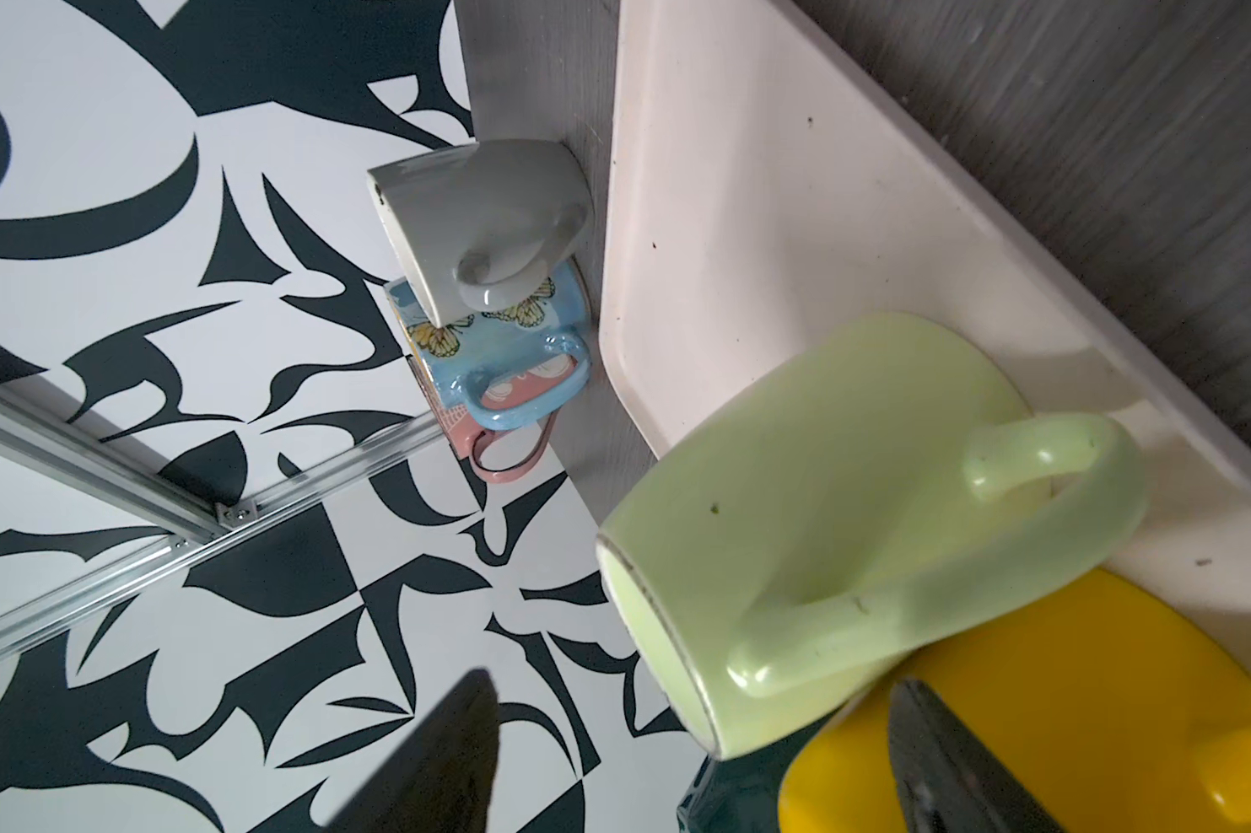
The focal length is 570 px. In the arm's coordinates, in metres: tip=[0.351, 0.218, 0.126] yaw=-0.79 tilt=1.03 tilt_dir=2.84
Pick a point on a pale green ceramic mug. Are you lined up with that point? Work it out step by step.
Pale green ceramic mug: at (847, 521)
Going straight down, the gripper lands at: (824, 605)
Error right in the image ≈ -0.011 m, after correcting for the viewing angle (in raw pixels, the point is right of the landing spot)
Error up in the image ≈ -0.007 m, after correcting for the viewing angle (in raw pixels, the point is above the landing spot)
Image right, in the arm's axes = (cos(yaw), sin(yaw)) = (cos(-0.79), sin(-0.79)) = (0.704, -0.710)
Image up, in the arm's axes = (-sin(yaw), cos(yaw)) = (0.710, 0.704)
Move = error right · image right + error up · image up = -0.011 · (0.704, -0.710) + (-0.007) · (0.710, 0.704) = (-0.013, 0.003) m
New position = tip + move = (0.351, 0.218) + (-0.013, 0.003) = (0.338, 0.221) m
Length of the move = √((-0.013)² + 0.003²) = 0.013 m
Lined up (within 0.02 m)? 0.013 < 0.02, so yes
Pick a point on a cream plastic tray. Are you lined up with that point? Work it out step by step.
Cream plastic tray: at (796, 216)
Going straight down, the gripper lands at: (824, 605)
Error right in the image ≈ -0.096 m
Error up in the image ≈ -0.006 m, after correcting for the viewing angle (in raw pixels, the point is above the landing spot)
Image right, in the arm's axes = (cos(yaw), sin(yaw)) = (cos(-0.79), sin(-0.79)) = (0.704, -0.710)
Image up, in the arm's axes = (-sin(yaw), cos(yaw)) = (0.710, 0.704)
Move = error right · image right + error up · image up = -0.096 · (0.704, -0.710) + (-0.006) · (0.710, 0.704) = (-0.072, 0.064) m
New position = tip + move = (0.351, 0.218) + (-0.072, 0.064) = (0.279, 0.282) m
Length of the move = √((-0.072)² + 0.064²) = 0.096 m
Lined up (within 0.02 m)? 0.096 ≥ 0.02, so no
